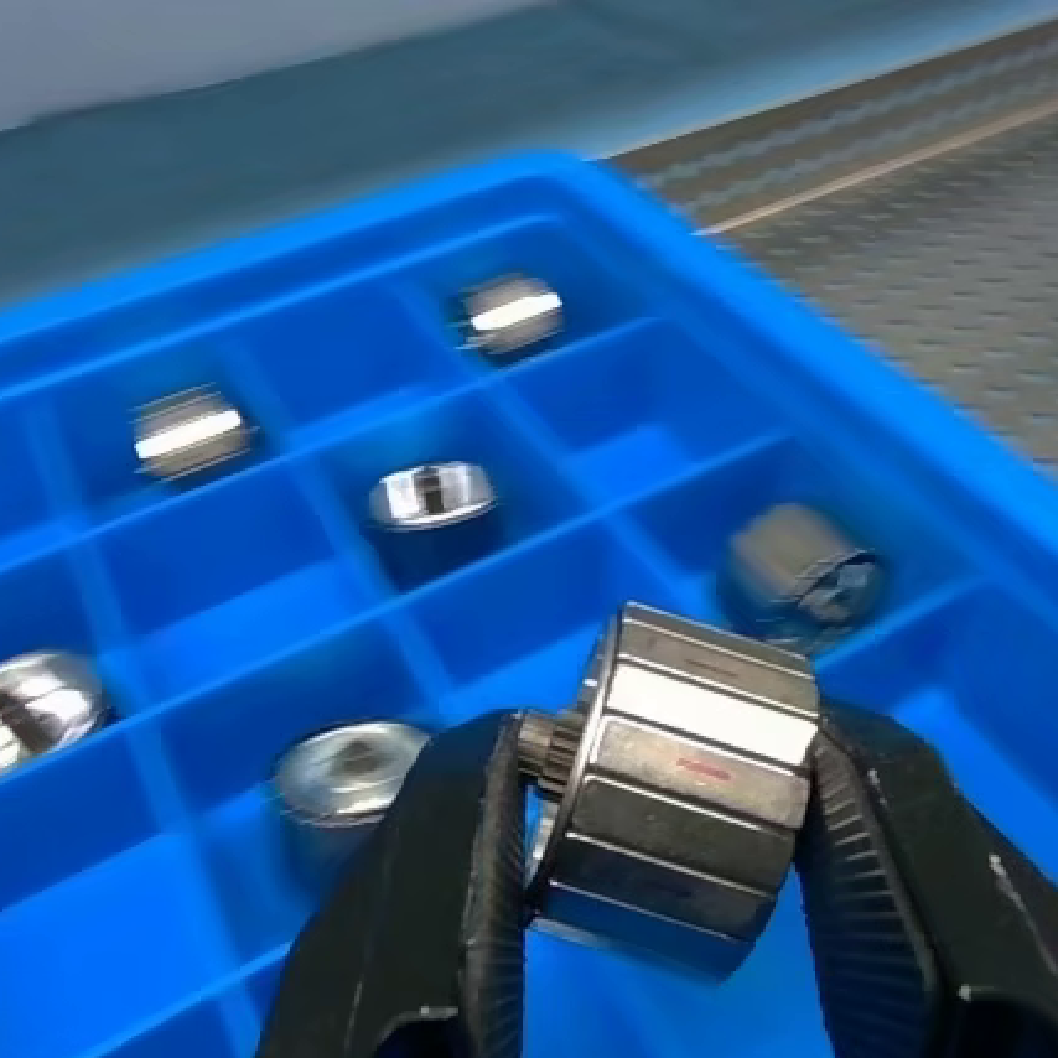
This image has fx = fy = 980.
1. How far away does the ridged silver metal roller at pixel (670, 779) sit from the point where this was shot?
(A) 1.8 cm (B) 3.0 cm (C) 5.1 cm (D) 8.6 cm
D
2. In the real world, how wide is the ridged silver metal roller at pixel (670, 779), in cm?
2.6 cm
